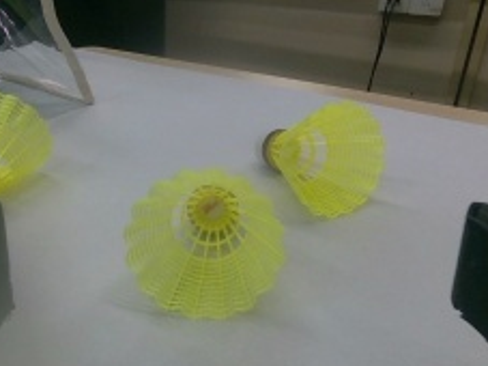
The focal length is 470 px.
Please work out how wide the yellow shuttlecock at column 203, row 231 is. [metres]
0.065 metres
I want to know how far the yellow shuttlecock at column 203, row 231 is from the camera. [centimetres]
23.6 centimetres
